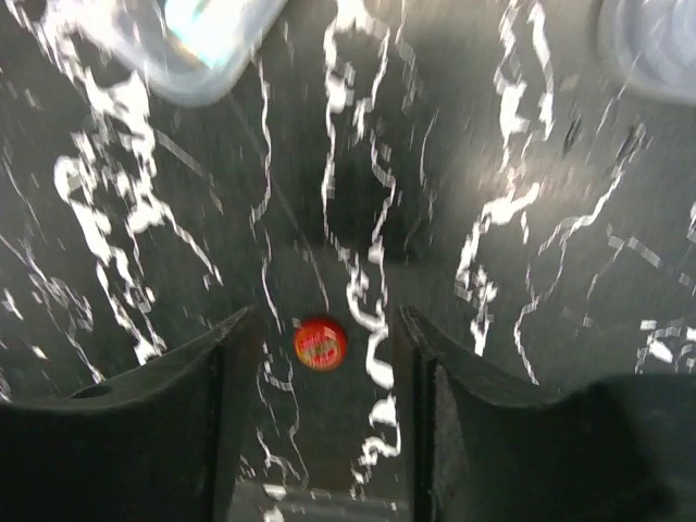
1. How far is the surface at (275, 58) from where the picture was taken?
It's roughly 16.2 cm from the lens.
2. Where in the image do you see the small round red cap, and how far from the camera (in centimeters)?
(320, 343), 21.2 cm
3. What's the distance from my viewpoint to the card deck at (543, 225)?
The camera can't see the card deck from here.
